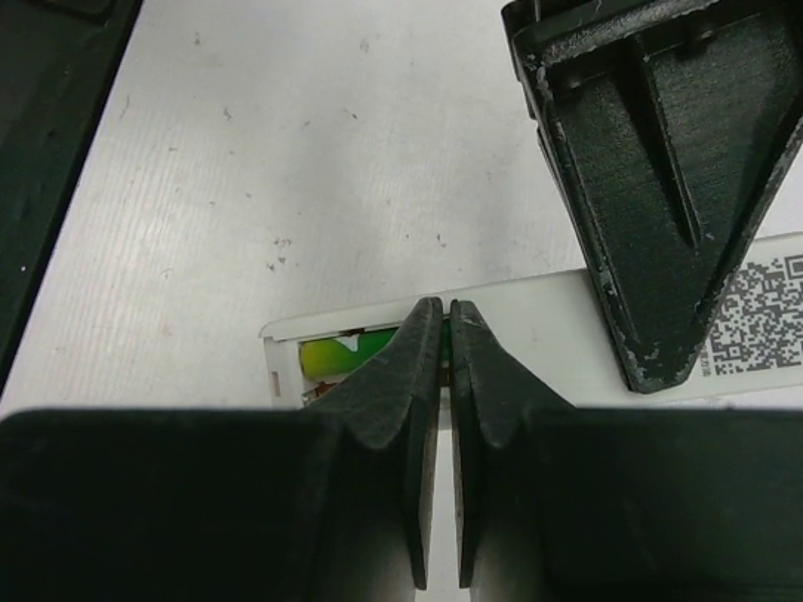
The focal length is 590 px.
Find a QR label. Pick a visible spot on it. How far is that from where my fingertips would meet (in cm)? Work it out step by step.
Where the fingertips would meet: pixel (443, 317), depth ≈ 14.9 cm
QR label: pixel (769, 323), depth ≈ 13.4 cm
Ahead = object depth - fingertip depth = 13.4 - 14.9 = -1.5 cm
Right of the fingertips ≈ 7.6 cm
Down from the fingertips ≈ 0.0 cm
Distance = √(ahead² + right² + down²) = √((-1.5)² + 7.6² + 0.0²) = 7.7 cm
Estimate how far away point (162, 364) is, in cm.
32.2
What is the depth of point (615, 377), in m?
0.140
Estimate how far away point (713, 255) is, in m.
0.130
